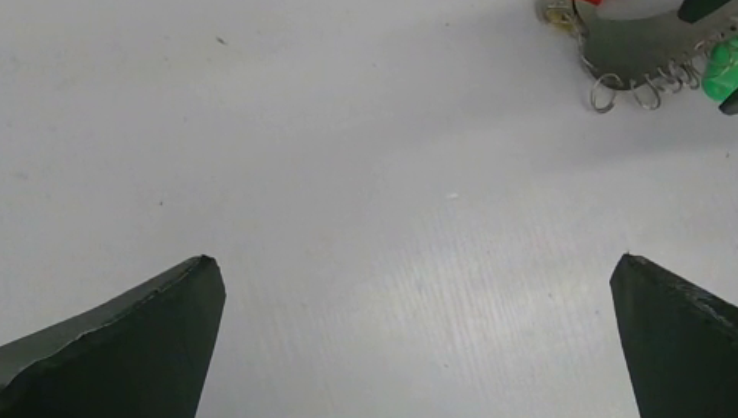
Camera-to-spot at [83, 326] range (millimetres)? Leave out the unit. 106
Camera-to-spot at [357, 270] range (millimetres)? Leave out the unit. 373
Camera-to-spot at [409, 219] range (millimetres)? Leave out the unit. 378
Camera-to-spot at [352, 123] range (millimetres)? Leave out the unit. 388
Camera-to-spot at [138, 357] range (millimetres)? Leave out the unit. 110
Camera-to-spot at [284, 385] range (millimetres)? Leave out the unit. 362
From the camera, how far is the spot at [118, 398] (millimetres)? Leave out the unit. 104
